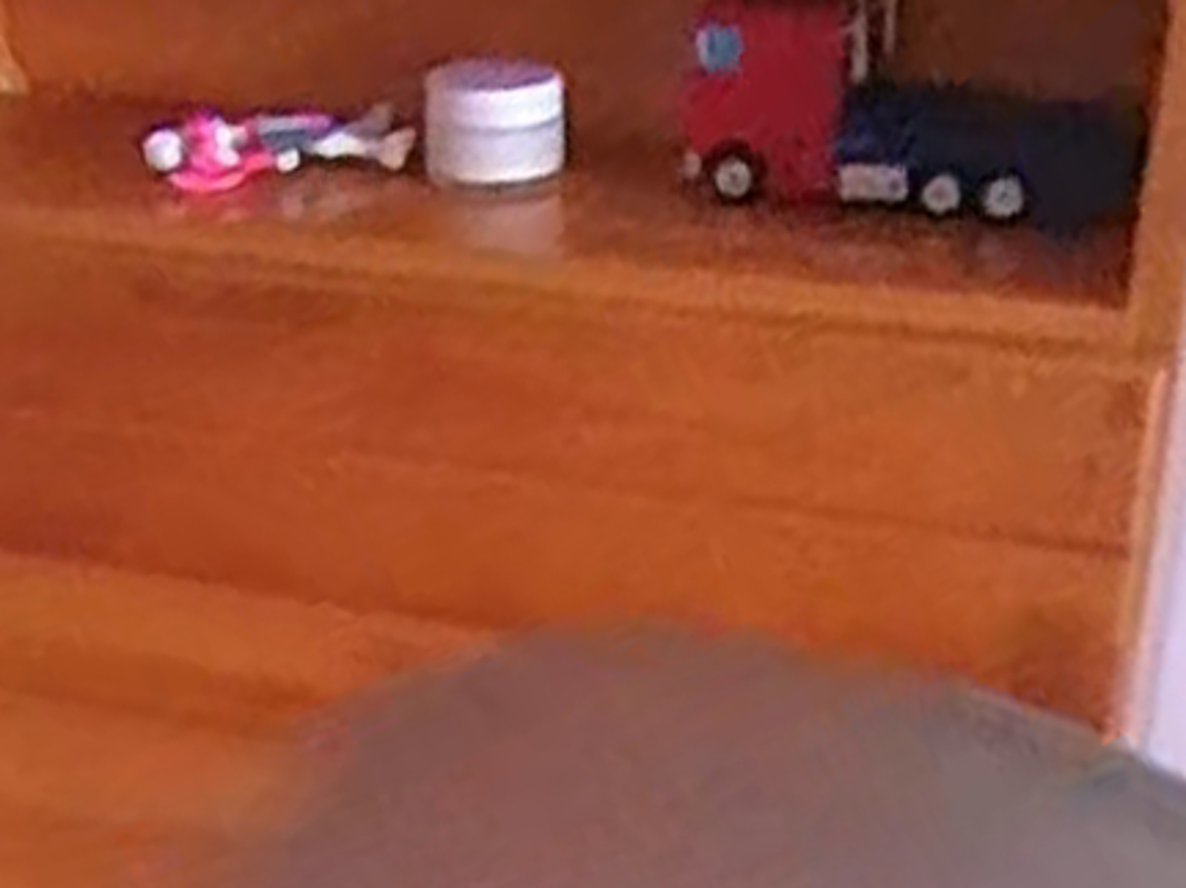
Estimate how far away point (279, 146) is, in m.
0.823
